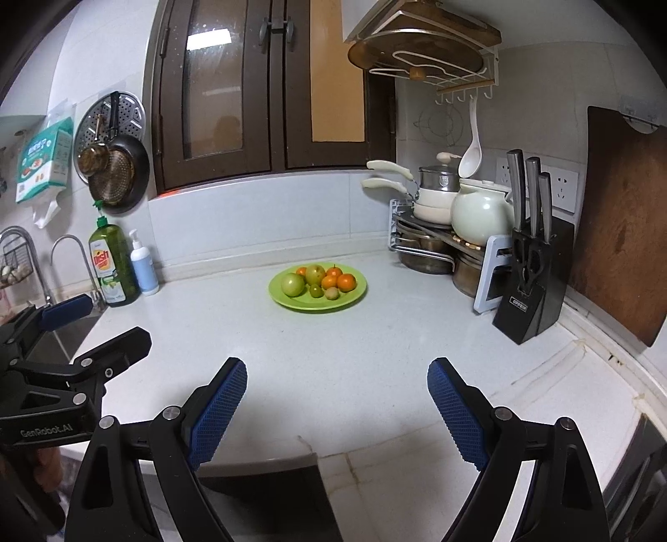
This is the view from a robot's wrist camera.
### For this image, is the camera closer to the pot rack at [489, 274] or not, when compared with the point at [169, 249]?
Yes.

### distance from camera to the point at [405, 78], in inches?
18.5

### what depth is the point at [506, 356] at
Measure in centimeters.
36.5

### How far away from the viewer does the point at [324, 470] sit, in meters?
0.227

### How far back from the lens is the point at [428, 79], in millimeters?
506

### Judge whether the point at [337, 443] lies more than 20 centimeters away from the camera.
Yes.

